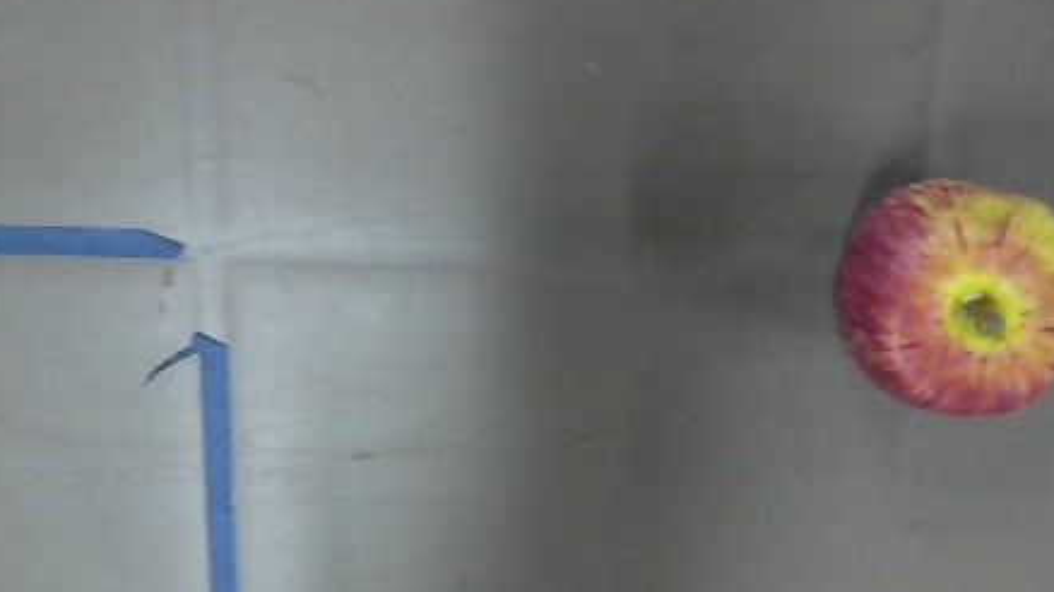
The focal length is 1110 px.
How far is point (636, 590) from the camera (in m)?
0.425
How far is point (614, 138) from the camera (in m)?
0.392
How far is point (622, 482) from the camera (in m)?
0.416
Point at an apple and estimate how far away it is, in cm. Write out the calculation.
Position in the image: (966, 287)
Opposite edges: (931, 407), (994, 187)
Span in the image = sqrt((994 - 931)^2 + (407 - 187)^2) = 229 px
True span ≈ 7.1 cm
Depth = focal length * true span / span in the image = 1110 * 7.1 / 229 = 34.4 cm
